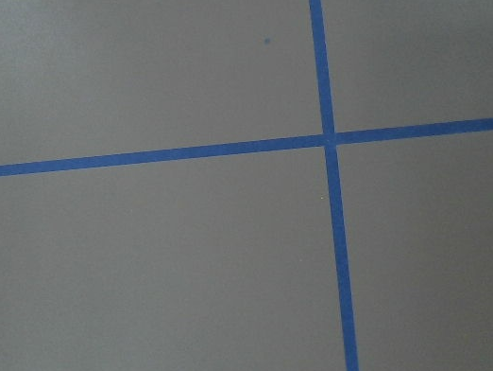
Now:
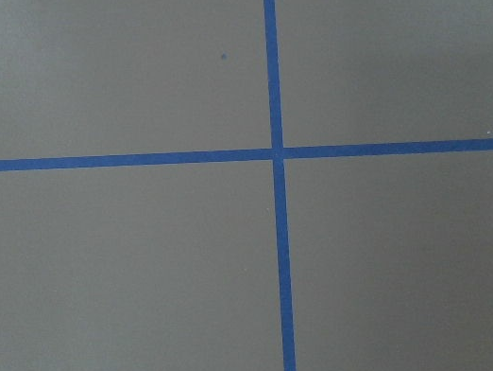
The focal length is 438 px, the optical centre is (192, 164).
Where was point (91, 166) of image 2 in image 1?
[136, 162]
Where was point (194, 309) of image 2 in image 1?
[249, 303]
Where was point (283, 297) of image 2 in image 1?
[342, 288]
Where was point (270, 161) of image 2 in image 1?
[322, 148]
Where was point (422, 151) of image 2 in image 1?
[484, 129]
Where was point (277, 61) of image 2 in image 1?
[323, 42]
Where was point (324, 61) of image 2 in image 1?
[374, 40]
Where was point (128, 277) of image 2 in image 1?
[181, 273]
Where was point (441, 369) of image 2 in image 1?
out of view
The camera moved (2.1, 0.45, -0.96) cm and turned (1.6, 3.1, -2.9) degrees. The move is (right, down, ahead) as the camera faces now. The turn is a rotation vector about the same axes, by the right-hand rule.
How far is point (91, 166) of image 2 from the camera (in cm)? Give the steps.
In image 1: (136, 162)
Lens distortion: small
Corrected for the turn = (136, 162) rotated by (-1.6, -3.1, 2.9) degrees = (112, 171)
Parallax in x = 112 - 91 = 21 px
Pixels from centre = 112 - 192 = -80 px
Depth = (focal length · move right - pixels from centre · move ahead) / parallax = (438 · 2.1 - (-80) · (-0.96)) / 21 = (919.8 - 76.8) / 21 = 843 / 21 = 40.1 cm
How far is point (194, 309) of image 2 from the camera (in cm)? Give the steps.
In image 1: (249, 303)
Lens distortion: small
Corrected for the turn = (249, 303) rotated by (-1.6, -3.1, 2.9) degrees = (218, 318)
Parallax in x = 218 - 194 = 24 px
Pixels from centre = 218 - 192 = 26 px
Depth = (focal length · move right - pixels from centre · move ahead) / parallax = (438 · 2.1 - 26 · (-0.96)) / 24 = (919.8 - (-24.96)) / 24 = 944.76 / 24 = 39.4 cm
